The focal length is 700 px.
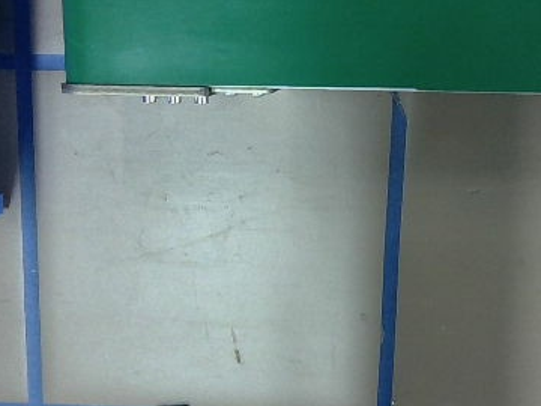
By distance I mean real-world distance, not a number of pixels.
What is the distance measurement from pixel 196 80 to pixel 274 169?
0.328 ft

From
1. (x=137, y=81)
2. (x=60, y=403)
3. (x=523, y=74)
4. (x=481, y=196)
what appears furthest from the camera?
(x=60, y=403)

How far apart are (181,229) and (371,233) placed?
0.413 feet

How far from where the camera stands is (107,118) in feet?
1.511

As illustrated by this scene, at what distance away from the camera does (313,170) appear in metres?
0.453

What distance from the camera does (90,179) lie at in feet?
1.544

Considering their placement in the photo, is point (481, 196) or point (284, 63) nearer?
point (284, 63)

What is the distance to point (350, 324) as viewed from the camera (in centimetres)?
47.3

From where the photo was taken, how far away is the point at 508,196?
0.443 meters

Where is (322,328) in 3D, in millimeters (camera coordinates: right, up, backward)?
(35, -85, -476)

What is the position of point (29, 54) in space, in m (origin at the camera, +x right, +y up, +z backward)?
(-0.151, 0.094, -0.456)

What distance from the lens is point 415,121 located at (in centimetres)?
43.9

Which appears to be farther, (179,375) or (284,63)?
(179,375)

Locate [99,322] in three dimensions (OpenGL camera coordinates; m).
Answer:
(-0.114, -0.080, -0.492)

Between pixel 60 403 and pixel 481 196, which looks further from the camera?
pixel 60 403

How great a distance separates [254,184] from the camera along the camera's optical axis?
46.0 centimetres

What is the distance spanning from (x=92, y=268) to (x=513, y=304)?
0.927 feet

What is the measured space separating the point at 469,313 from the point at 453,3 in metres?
0.214

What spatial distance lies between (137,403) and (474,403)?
23.2cm

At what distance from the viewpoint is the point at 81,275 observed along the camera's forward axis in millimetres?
486

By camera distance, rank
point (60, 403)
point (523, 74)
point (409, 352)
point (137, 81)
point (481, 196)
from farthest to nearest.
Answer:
point (60, 403) → point (409, 352) → point (481, 196) → point (137, 81) → point (523, 74)

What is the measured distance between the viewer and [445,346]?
47.0 cm

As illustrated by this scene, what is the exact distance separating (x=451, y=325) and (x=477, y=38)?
20.4 centimetres
